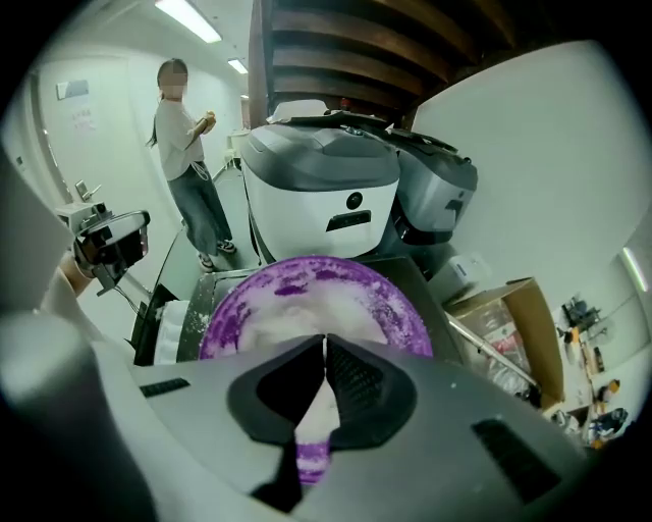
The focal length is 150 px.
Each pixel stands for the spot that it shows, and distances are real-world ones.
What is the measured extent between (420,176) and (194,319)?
939mm

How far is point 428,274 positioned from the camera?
1070mm

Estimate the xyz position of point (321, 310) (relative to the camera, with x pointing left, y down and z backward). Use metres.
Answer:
(0.005, 0.060, -0.170)

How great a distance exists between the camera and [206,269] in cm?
130.5

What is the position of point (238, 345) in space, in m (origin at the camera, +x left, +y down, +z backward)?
(0.080, 0.081, -0.120)

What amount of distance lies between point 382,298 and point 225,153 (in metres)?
4.294

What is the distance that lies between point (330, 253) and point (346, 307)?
1.174ft

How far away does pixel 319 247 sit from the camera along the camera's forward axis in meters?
0.484

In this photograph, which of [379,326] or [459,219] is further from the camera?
[459,219]

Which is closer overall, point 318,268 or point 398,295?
point 398,295

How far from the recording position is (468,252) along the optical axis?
86.2 cm

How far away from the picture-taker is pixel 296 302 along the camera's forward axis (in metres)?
0.169

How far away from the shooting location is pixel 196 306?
24.2cm

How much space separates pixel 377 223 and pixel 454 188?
0.500m

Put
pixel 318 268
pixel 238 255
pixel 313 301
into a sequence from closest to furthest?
1. pixel 318 268
2. pixel 313 301
3. pixel 238 255

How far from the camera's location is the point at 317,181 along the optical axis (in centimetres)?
33.5

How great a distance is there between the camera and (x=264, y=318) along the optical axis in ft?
0.478

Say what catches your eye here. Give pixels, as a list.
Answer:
- person (188, 142)
